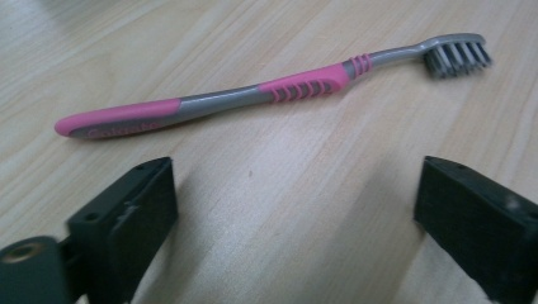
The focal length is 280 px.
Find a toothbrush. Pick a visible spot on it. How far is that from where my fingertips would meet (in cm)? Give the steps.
Where the fingertips would meet: pixel (294, 167), depth: about 11.2 cm
Toothbrush: pixel (453, 53), depth: about 11.9 cm
Forward = object depth - fingertip depth = 11.9 - 11.2 = 0.7 cm
Right of the fingertips: about 7.0 cm
Down from the fingertips: about -4.9 cm
Straight-line distance = sqrt(forward^2 + right^2 + down^2) = sqrt(0.7^2 + 7.0^2 + (-4.9)^2) = 8.6 cm
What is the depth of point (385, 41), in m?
0.14
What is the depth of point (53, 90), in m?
0.12
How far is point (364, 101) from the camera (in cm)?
11.9
